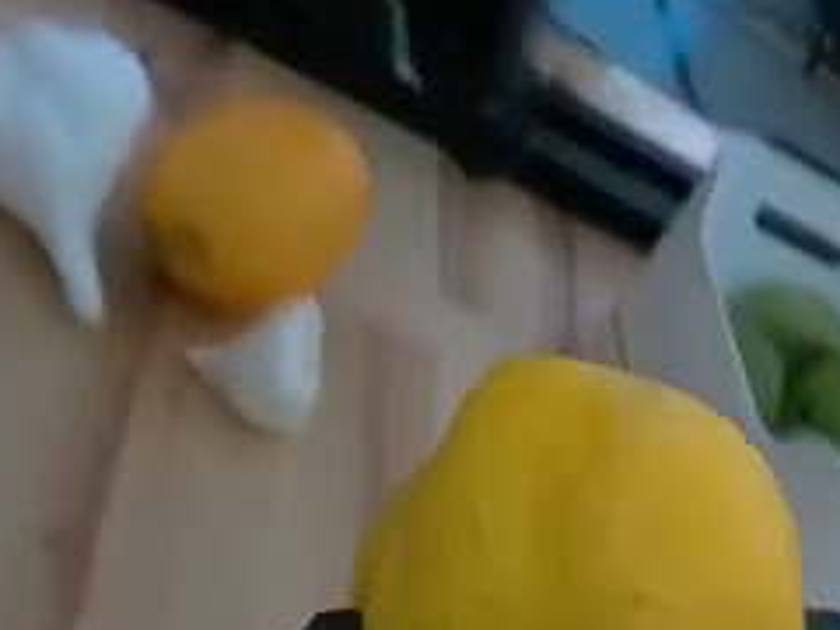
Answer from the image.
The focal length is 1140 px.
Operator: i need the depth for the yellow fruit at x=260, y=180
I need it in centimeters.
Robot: 31.4 cm or so.
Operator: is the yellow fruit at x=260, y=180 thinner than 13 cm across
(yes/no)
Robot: Yes.
